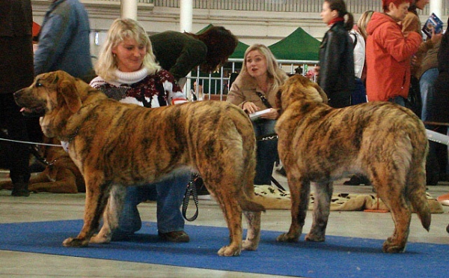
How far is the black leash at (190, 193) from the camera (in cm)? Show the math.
Endpoints: (192, 174), (191, 221)
Real span ≈ 32.1 cm
Apparent span = √((192 - 191)² + (221 - 174)²) = 47 px
Focal length ≈ 780 px
Distance from the camera = focal length × real span / apparent span = 780 × 32.1 / 47 = 532.7 cm
